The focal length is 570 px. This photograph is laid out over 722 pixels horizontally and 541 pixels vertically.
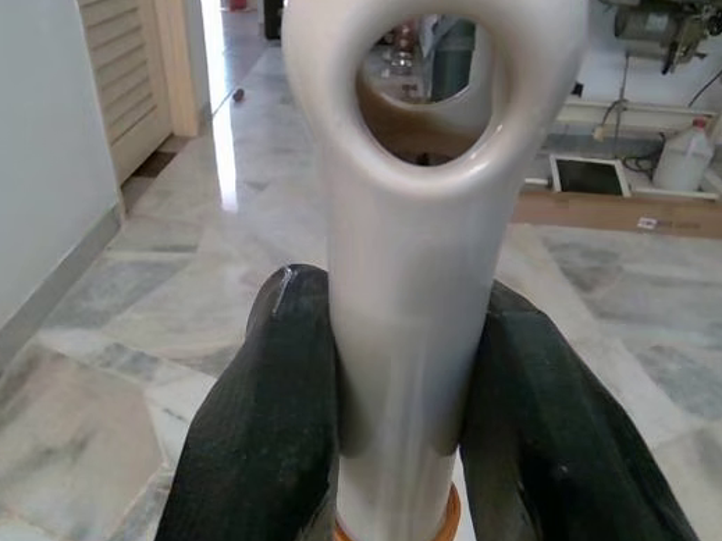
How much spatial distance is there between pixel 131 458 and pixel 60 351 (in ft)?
1.136

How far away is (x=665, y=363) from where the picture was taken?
49.42 inches

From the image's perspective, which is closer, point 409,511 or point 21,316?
point 409,511

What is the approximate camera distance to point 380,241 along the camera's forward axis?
0.063m

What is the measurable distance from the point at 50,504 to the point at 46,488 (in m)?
0.032

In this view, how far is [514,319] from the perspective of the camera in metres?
0.082

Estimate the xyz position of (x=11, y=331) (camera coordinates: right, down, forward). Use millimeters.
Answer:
(-706, 124, 1134)

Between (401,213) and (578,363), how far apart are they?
0.033 m

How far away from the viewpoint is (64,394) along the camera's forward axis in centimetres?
108.7

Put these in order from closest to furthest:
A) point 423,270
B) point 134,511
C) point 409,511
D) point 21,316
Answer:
point 423,270 < point 409,511 < point 134,511 < point 21,316

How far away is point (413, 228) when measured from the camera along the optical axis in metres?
0.061

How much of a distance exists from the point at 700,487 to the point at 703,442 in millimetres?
112

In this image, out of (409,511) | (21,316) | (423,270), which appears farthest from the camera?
(21,316)

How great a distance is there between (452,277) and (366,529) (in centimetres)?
5.4

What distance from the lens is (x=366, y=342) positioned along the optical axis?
72 mm

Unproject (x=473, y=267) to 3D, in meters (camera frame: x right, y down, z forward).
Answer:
(0.013, 0.000, 0.067)

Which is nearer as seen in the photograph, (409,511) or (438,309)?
(438,309)

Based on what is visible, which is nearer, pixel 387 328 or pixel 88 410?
pixel 387 328

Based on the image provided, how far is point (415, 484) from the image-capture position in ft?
0.297

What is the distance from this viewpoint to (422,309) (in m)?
0.067

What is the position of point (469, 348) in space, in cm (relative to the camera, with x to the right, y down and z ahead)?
(1.5, 1.0, 7.6)

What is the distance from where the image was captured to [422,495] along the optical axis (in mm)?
93

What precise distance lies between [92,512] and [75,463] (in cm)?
10.4
